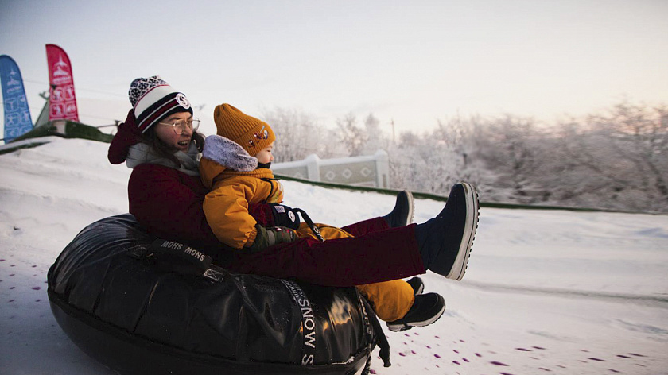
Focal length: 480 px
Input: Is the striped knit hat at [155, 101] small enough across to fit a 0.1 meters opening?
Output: No
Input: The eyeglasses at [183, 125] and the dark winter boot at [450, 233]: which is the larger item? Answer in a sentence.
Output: The dark winter boot is physically larger.
